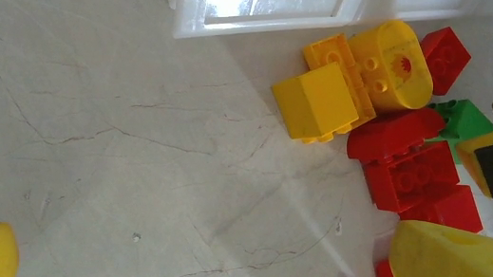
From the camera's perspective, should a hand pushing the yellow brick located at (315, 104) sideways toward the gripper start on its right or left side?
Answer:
Right.
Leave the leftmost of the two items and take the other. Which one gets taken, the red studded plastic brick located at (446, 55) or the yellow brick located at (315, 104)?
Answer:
The red studded plastic brick.
